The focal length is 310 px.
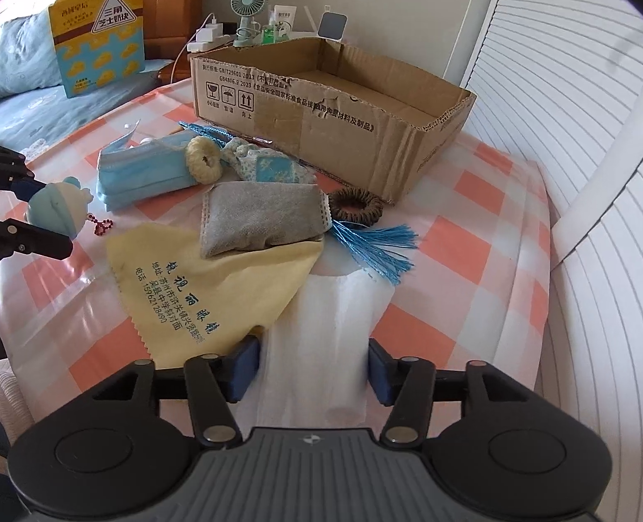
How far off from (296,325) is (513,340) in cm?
15.2

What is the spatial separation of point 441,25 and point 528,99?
497 millimetres

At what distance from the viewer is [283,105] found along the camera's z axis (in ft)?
0.766

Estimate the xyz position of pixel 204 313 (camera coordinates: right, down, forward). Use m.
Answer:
(-0.065, 0.029, 0.162)

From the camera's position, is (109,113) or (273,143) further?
(109,113)

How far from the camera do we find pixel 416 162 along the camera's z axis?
21.2cm

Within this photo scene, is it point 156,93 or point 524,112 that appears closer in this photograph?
point 156,93

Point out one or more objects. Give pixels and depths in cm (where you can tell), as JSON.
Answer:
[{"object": "blue tassel", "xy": [375, 246], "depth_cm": 21.6}, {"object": "white tissue", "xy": [322, 303], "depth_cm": 17.2}, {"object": "grey pouch", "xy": [260, 220], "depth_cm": 19.5}, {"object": "yellow carton", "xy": [98, 39]}]

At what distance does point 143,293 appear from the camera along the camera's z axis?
0.165 m

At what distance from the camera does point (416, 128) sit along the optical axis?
0.619ft

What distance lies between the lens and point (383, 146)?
0.211 m

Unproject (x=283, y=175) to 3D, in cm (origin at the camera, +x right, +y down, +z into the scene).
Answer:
(-2.9, -6.6, 23.3)

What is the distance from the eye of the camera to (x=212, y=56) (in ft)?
0.876

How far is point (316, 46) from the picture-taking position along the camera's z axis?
0.392m

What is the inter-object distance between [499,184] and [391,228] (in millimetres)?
191

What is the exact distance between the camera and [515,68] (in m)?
0.477

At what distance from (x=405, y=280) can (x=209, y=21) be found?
0.899 meters

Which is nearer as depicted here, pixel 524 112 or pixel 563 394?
pixel 563 394
